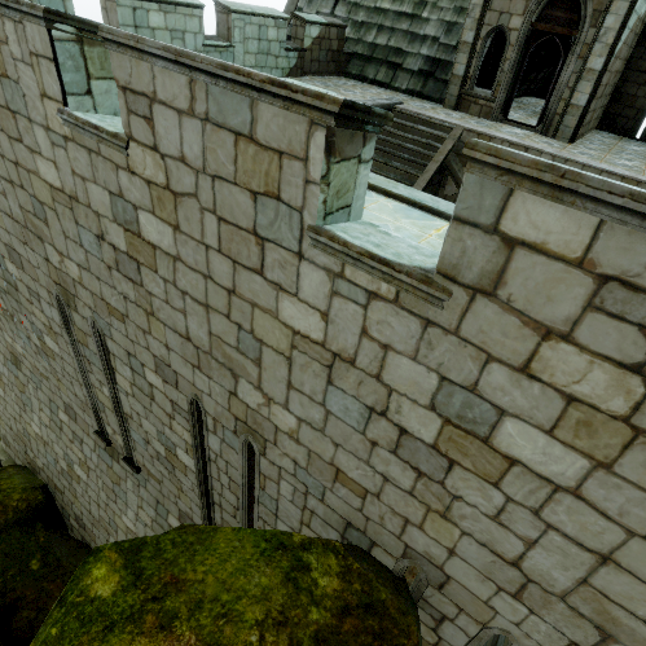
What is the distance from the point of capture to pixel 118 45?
341 cm

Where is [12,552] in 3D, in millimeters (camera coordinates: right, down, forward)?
(-7580, 5634, 10932)

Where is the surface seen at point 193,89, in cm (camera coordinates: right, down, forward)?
(-93, -171, 312)

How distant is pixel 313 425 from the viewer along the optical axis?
408 cm

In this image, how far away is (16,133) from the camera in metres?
5.28

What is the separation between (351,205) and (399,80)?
14.5 metres

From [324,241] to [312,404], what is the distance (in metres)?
1.69

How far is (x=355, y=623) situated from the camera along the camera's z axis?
355 centimetres

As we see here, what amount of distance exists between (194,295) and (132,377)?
287 cm

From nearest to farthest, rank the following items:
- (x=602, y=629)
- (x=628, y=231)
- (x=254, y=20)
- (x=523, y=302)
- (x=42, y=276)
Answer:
(x=628, y=231) < (x=523, y=302) < (x=602, y=629) < (x=42, y=276) < (x=254, y=20)

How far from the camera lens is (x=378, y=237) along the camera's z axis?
3.06 metres

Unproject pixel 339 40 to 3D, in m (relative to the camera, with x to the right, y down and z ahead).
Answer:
(0.67, -10.33, 15.09)

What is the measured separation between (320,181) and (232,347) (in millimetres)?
2209

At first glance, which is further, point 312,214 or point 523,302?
point 312,214

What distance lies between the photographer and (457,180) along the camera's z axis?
1178 cm

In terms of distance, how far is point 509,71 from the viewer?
12172 mm

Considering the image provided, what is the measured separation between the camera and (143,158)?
389cm

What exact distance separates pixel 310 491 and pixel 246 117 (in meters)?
3.81

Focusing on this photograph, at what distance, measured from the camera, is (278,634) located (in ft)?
10.2

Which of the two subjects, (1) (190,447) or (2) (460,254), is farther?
(1) (190,447)

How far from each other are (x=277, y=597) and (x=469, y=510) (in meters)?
1.69

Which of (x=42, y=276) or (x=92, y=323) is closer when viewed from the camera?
(x=92, y=323)

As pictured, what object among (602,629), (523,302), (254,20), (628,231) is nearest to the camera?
(628,231)
